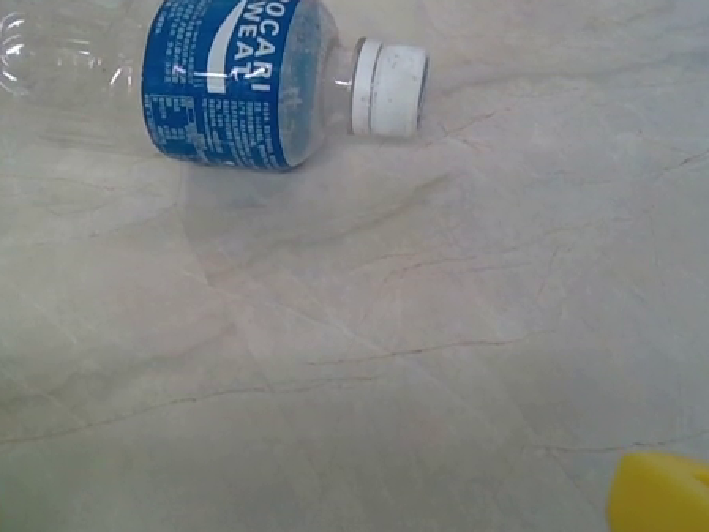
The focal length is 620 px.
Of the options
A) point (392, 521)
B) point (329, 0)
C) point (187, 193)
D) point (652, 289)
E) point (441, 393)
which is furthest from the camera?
point (329, 0)

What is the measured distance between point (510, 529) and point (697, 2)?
25.5cm

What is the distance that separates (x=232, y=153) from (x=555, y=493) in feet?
0.456

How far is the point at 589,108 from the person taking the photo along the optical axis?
250 millimetres

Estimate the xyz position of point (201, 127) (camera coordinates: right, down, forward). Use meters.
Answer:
(-0.050, -0.045, 0.198)

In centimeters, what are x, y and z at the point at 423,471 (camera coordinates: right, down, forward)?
(1.8, 5.3, 16.5)

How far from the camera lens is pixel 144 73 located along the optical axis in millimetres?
193

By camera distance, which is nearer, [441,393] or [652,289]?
[441,393]

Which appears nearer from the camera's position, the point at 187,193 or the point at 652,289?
the point at 652,289

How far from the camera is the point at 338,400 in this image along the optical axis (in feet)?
0.581

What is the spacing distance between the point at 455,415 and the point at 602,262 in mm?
72

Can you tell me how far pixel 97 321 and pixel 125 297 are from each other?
0.012 meters

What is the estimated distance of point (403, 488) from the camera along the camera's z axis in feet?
0.532

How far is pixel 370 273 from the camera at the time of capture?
0.668 ft

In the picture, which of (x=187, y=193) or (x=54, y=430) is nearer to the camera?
(x=54, y=430)

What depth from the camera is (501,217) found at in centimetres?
21.7

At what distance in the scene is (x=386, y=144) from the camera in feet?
0.790

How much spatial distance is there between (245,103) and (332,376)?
0.088 meters

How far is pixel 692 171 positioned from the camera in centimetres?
22.8

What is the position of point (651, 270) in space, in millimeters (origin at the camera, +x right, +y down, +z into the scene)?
(92, 1, 203)

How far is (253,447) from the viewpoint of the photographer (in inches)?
6.64

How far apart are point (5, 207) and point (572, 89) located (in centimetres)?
22.9

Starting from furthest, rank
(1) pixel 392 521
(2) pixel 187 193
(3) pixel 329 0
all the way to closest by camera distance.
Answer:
(3) pixel 329 0 → (2) pixel 187 193 → (1) pixel 392 521
